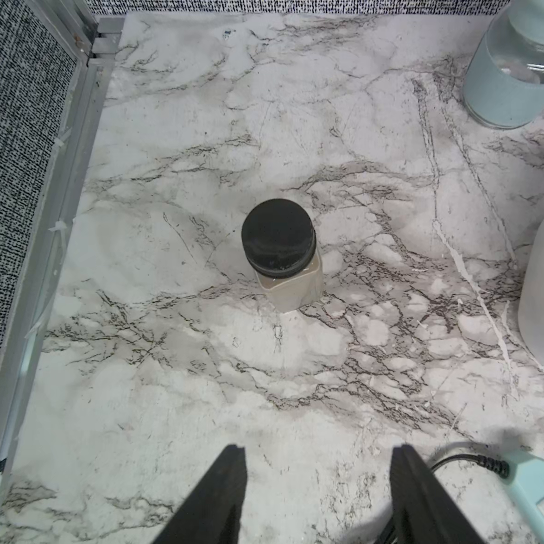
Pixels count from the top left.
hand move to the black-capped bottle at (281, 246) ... Left 18 millimeters / up 27 millimeters / forward 103 millimeters
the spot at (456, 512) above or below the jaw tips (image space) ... Below
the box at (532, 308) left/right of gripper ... Right
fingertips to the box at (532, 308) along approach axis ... 133 millimeters
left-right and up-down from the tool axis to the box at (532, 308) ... Right 161 millimeters / down 30 millimeters
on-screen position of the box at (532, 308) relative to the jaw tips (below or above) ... Above
